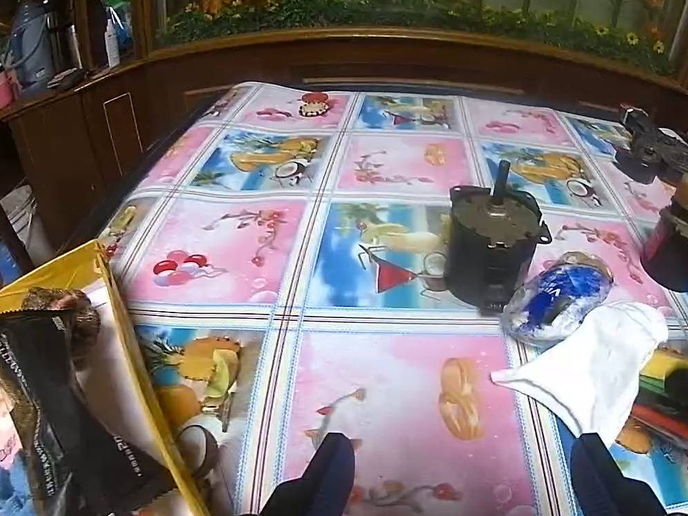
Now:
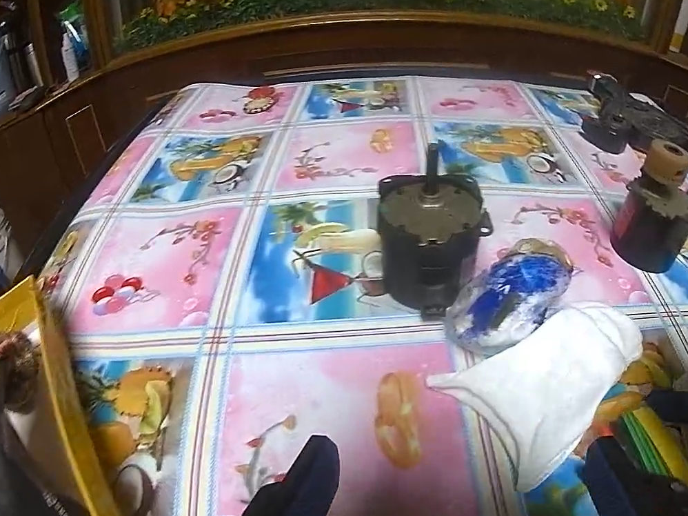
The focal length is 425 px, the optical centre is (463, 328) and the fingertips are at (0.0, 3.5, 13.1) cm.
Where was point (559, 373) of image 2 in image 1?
[606, 365]
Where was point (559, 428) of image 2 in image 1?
[601, 411]
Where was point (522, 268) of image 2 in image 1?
[571, 276]
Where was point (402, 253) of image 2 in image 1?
[470, 253]
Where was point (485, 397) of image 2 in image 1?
[540, 382]
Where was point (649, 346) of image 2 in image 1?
[673, 353]
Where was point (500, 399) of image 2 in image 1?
[553, 385]
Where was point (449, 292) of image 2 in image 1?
[506, 292]
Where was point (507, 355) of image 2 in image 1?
[558, 347]
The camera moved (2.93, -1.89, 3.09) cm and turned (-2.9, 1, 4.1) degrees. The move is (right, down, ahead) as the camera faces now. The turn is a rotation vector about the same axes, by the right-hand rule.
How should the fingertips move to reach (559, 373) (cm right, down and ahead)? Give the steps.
In image 1: (606, 365)
Lens distortion: small
Corrected for the turn = (606, 365) rotated by (2.9, -1, -4.1) degrees = (599, 333)
Shift in x = 599 − 559 = 40 px
Pixels from centre = 599 − 463 = 136 px
Depth = (focal length × move right − pixels from centre × move ahead) ÷ shift = (425 × 2.93 − 136 × 3.09) ÷ 40 = (1245.25 − 420.24) ÷ 40 = 825.01 ÷ 40 = 20.6 cm
Right of the camera = (x − centre x) × depth ÷ focal length = (559 − 463) × 20.6 ÷ 425 = 4.7 cm
Down from the camera = (y − centre y) × depth ÷ focal length = (373 − 328) × 20.6 ÷ 425 = 2.2 cm
Offset = (right, down, depth) − fingertips = (4.7, 2.2, 20.6) − (0.0, 3.5, 13.1) = (4.7, -1.3, 7.5) cm
Between the fingers? no
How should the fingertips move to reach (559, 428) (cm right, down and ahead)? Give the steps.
In image 1: (601, 411)
Lens distortion: small
Corrected for the turn = (601, 411) rotated by (2.9, -1, -4.1) degrees = (597, 379)
Shift in y = 379 − 428 = -49 px
Pixels from centre = 379 − 328 = 51 px
Depth = (focal length × move down − pixels from centre × move ahead) ÷ shift = (425 × (-1.89) − 51 × 3.09) ÷ (-49) = (-803.25 − 157.59) ÷ (-49) = -960.84 ÷ (-49) = 19.6 cm
Right of the camera ≈ 4.6 cm
Down from the camera ≈ 4.8 cm
Offset = (right, down, depth) − fingertips = (4.6, 4.8, 19.6) − (0.0, 3.5, 13.1) = (4.6, 1.3, 6.5) cm
Between the fingers? no
